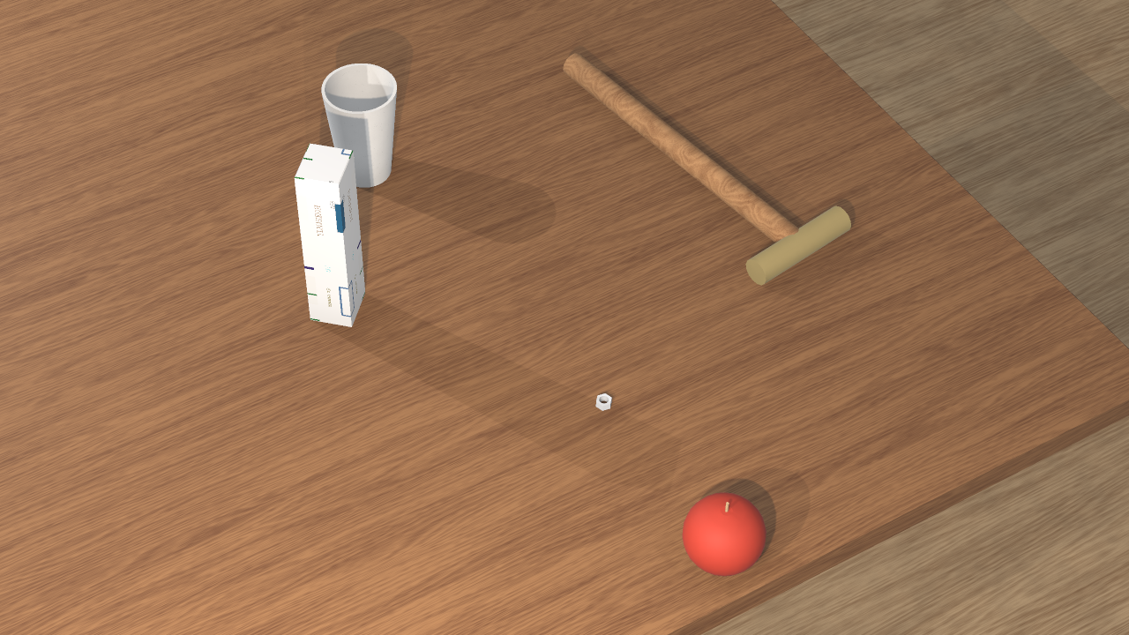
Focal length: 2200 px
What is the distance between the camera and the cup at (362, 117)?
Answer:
roughly 203 cm
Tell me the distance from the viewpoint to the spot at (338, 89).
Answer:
roughly 208 cm
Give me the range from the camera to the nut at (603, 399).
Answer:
roughly 194 cm
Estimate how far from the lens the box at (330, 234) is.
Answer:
roughly 191 cm
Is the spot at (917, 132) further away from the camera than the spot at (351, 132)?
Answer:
yes
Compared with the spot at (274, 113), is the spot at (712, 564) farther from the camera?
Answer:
no
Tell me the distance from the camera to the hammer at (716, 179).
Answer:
roughly 209 cm
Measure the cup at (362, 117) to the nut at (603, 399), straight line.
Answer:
roughly 35 cm
